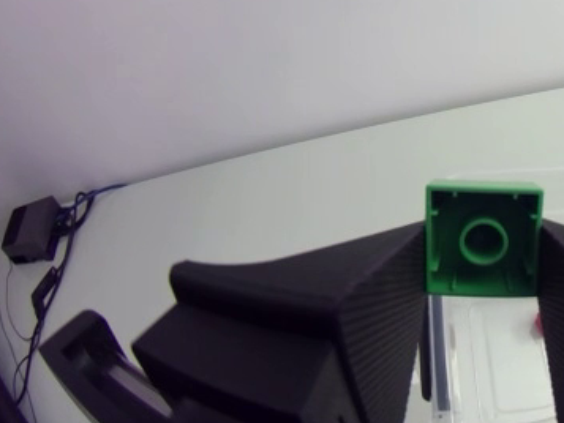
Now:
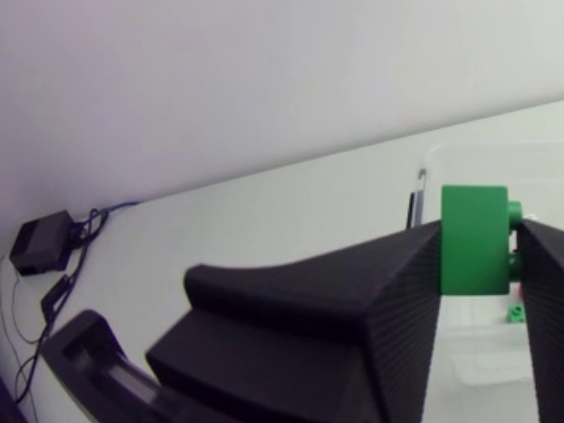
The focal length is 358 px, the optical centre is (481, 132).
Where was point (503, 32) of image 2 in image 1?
[530, 4]
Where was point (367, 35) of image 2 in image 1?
[370, 3]
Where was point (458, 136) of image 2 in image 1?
[472, 120]
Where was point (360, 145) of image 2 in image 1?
[362, 125]
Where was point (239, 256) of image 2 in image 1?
[223, 255]
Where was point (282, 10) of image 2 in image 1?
out of view
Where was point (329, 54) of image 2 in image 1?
[326, 24]
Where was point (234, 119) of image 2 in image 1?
[220, 96]
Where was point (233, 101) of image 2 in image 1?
[218, 78]
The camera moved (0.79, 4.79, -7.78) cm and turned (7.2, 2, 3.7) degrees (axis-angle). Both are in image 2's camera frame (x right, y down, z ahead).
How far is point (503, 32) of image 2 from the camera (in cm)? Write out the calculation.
Match in image 1: (530, 4)
Lens distortion: too large to triangulate
Estimated depth: about 63.9 cm
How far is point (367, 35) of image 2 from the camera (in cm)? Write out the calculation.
Match in image 1: (370, 3)
Lens distortion: too large to triangulate
Estimated depth: about 53.3 cm
